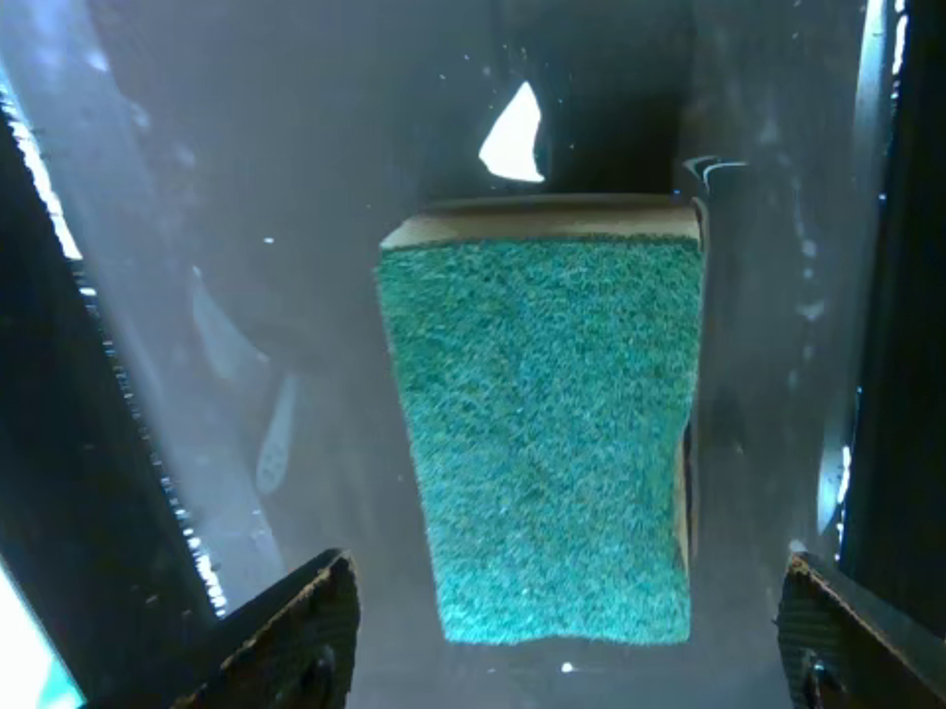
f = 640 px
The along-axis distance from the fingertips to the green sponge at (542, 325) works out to 3 centimeters.
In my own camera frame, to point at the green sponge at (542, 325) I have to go up.
